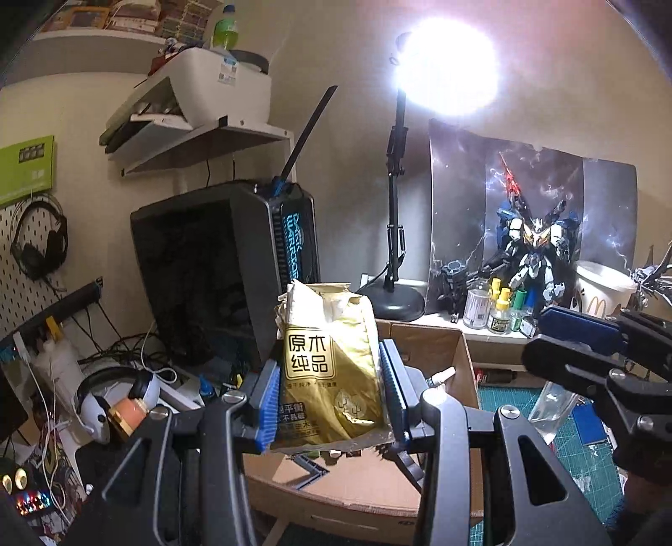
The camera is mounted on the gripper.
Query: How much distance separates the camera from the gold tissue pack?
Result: 4.0 in
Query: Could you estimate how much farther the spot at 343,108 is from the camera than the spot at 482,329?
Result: 3.5 in
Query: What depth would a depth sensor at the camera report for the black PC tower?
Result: 18.9 in
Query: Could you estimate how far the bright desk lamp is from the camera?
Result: 20.0 in
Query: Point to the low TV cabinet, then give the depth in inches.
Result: low TV cabinet not visible
